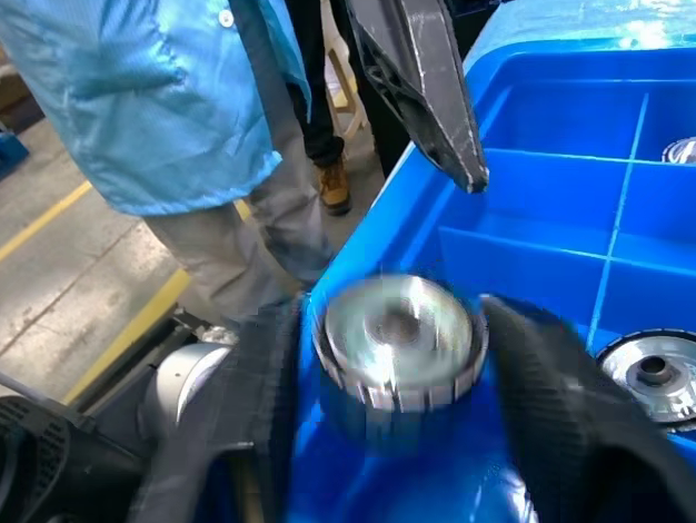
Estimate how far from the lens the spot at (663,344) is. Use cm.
13.4 centimeters
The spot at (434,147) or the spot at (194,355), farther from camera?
the spot at (194,355)
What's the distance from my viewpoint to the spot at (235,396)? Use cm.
6.5 centimeters
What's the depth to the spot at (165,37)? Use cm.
45.7 centimeters
